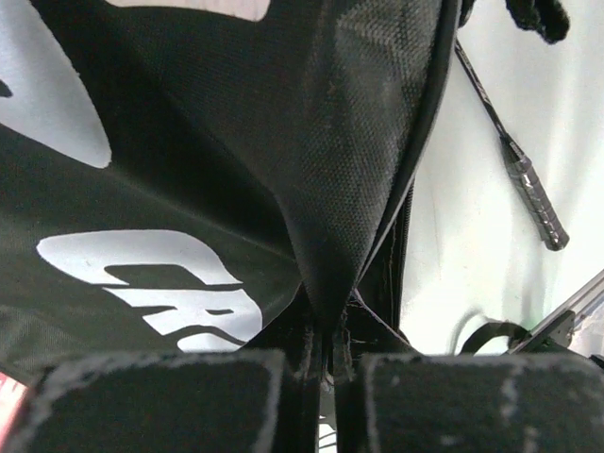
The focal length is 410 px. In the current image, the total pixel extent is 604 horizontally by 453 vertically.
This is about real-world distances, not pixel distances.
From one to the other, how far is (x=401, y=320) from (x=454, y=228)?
107 mm

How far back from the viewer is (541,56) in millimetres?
407

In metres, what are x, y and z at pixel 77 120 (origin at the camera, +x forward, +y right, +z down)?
(0.216, -0.114, -0.054)

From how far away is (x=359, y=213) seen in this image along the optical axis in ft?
0.31

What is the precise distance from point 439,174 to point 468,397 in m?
0.36

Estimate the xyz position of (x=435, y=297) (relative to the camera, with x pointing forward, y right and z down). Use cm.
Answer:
(41.6, 14.1, 7.5)

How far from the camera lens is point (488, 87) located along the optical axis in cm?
37.5

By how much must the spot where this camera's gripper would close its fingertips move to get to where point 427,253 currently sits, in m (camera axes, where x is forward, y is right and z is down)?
(0.242, 0.114, 0.008)

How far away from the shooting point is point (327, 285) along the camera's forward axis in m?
0.10

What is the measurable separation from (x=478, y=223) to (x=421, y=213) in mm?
97

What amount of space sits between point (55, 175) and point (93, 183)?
0.02 m

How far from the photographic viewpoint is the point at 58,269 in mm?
240

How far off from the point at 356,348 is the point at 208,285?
0.694 ft

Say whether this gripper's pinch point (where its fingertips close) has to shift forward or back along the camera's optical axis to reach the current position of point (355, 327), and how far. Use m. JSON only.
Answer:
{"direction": "back", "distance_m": 0.060}

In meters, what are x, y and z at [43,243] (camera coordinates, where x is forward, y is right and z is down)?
(0.231, -0.140, 0.010)

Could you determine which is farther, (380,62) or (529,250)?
(529,250)

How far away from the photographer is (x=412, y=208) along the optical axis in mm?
360

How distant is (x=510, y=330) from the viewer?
51.9cm

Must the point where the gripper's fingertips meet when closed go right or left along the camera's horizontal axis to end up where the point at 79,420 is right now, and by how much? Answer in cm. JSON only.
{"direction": "left", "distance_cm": 2.7}

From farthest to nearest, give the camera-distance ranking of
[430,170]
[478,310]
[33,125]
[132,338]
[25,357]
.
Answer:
[478,310]
[430,170]
[132,338]
[25,357]
[33,125]

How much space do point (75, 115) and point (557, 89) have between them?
0.47 metres

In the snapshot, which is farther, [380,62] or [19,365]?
[19,365]

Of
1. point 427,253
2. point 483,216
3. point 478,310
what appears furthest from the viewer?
point 478,310

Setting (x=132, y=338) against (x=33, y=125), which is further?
(x=132, y=338)

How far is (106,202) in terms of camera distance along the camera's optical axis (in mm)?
238

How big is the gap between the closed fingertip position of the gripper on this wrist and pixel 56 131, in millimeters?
164

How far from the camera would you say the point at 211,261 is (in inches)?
10.57
